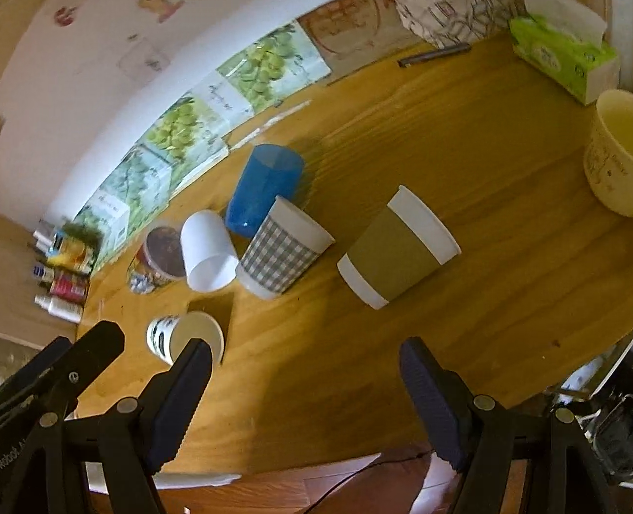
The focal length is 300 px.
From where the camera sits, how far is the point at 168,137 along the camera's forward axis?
0.510 m

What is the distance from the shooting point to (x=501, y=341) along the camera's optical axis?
20.7 cm

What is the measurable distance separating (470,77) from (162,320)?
1.607ft

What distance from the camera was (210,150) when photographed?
514 millimetres

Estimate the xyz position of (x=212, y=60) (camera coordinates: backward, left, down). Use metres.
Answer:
(-0.409, 0.170, -0.329)

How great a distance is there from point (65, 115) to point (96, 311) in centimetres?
42.1

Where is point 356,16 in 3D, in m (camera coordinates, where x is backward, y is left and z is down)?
(-0.393, -0.072, -0.408)

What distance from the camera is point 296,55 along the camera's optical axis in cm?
44.2

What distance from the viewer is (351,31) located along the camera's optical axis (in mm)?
419

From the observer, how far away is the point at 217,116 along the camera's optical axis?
0.507 meters

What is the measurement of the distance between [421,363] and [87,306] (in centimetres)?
76.2

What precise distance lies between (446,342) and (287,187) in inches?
9.01

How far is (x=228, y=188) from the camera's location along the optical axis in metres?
0.441

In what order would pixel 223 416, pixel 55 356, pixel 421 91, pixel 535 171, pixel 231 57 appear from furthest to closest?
1. pixel 231 57
2. pixel 421 91
3. pixel 223 416
4. pixel 535 171
5. pixel 55 356

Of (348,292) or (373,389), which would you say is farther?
(348,292)

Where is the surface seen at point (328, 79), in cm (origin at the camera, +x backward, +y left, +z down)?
(-43.1, -2.2, -28.7)

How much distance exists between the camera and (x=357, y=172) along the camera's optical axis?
337 millimetres

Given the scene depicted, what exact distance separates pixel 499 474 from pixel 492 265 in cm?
22.0

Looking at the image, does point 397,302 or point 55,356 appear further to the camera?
point 397,302

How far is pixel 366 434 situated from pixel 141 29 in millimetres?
608

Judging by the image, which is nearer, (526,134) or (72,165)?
(526,134)

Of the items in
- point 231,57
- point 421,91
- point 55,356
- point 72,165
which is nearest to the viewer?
point 55,356

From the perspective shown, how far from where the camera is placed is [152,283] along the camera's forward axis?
378mm
